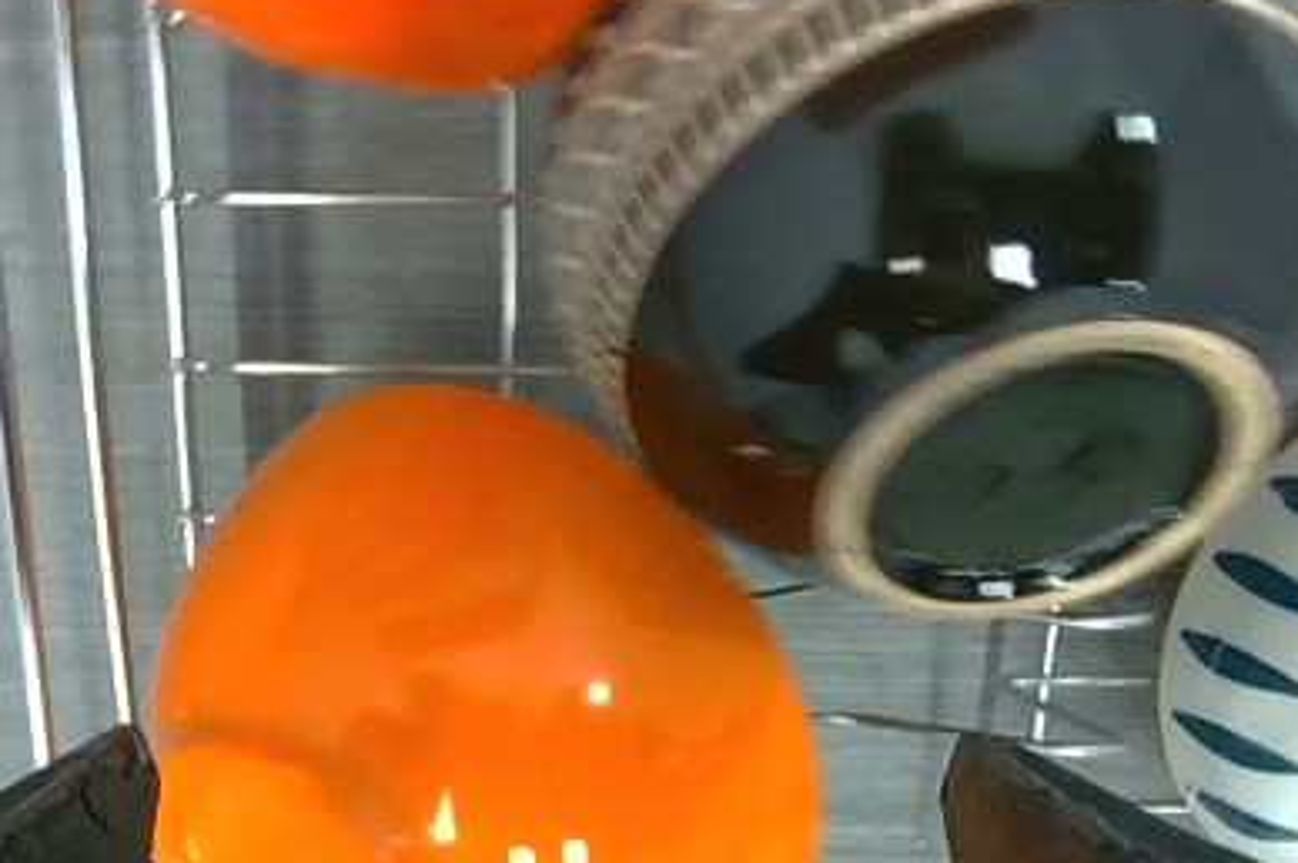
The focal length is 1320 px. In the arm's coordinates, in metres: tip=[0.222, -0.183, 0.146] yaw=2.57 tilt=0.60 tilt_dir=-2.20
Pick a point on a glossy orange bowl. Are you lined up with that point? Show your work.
Glossy orange bowl: pixel (490, 807)
Going straight down, the gripper lands at: (557, 696)
Error right in the image ~ -0.009 m
Error up in the image ~ -0.014 m
Image right, in the arm's axes = (cos(yaw), sin(yaw)) = (cos(2.57), sin(2.57)) = (-0.841, 0.541)
Image up, in the arm's axes = (-sin(yaw), cos(yaw)) = (-0.541, -0.841)
Move = error right * image right + error up * image up = -0.009 * (-0.841, 0.541) + (-0.014) * (-0.541, -0.841) = (0.015, 0.007) m
New position = tip + move = (0.222, -0.183) + (0.015, 0.007) = (0.237, -0.176) m
Length of the move = sqrt(0.015**2 + 0.007**2) = 0.017 m
Lined up (within 0.02 m)? 0.017 < 0.02, so yes
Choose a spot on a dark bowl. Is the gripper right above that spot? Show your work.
Dark bowl: pixel (958, 188)
Going straight down, the gripper lands at: (557, 696)
Error right in the image ~ 0.042 m
Error up in the image ~ 0.063 m
Image right, in the arm's axes = (cos(yaw), sin(yaw)) = (cos(2.57), sin(2.57)) = (-0.841, 0.541)
Image up, in the arm's axes = (-sin(yaw), cos(yaw)) = (-0.541, -0.841)
Move = error right * image right + error up * image up = 0.042 * (-0.841, 0.541) + 0.063 * (-0.541, -0.841) = (-0.069, -0.030) m
New position = tip + move = (0.222, -0.183) + (-0.069, -0.030) = (0.153, -0.213) m
Length of the move = sqrt((-0.069)**2 + (-0.030)**2) = 0.075 m
Lined up (within 0.02 m)? 0.075 >= 0.02, so no
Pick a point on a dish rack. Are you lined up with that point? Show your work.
Dish rack: pixel (1062, 684)
Going straight down, the gripper lands at: (557, 696)
Error right in the image ~ 0.116 m
Error up in the image ~ -0.040 m
Image right, in the arm's axes = (cos(yaw), sin(yaw)) = (cos(2.57), sin(2.57)) = (-0.841, 0.541)
Image up, in the arm's axes = (-sin(yaw), cos(yaw)) = (-0.541, -0.841)
Move = error right * image right + error up * image up = 0.116 * (-0.841, 0.541) + (-0.040) * (-0.541, -0.841) = (-0.076, 0.096) m
New position = tip + move = (0.222, -0.183) + (-0.076, 0.096) = (0.146, -0.087) m
Length of the move = sqrt((-0.076)**2 + 0.096**2) = 0.122 m
Lined up (within 0.02 m)? 0.122 >= 0.02, so no
